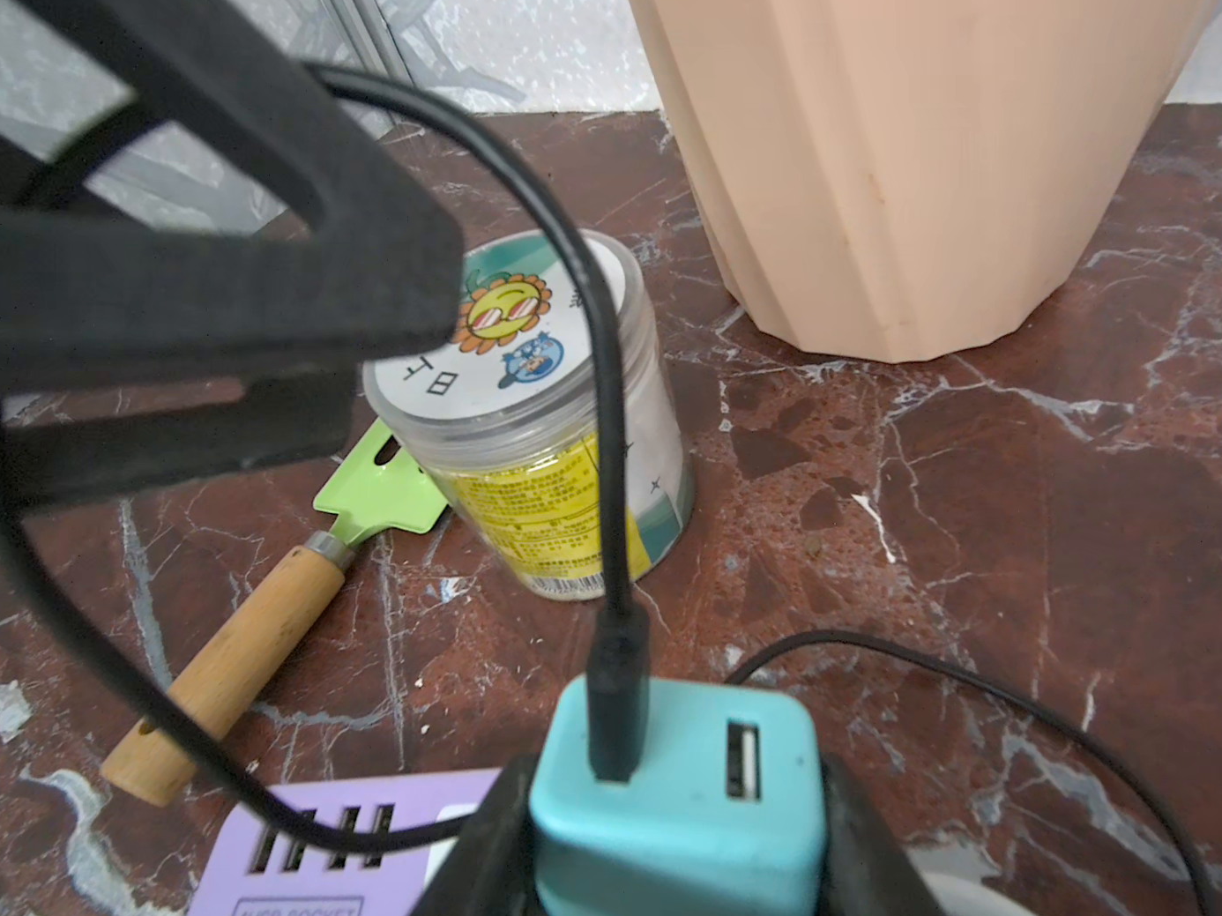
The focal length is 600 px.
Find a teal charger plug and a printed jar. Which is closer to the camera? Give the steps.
Teal charger plug: at (680, 862), depth: about 7.5 cm
Printed jar: at (486, 406), depth: about 14.7 cm
Comparison: 7.5 < 14.7
Closer: teal charger plug
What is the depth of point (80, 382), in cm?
4.4
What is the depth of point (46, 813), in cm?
20.1
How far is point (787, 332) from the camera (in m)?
0.247
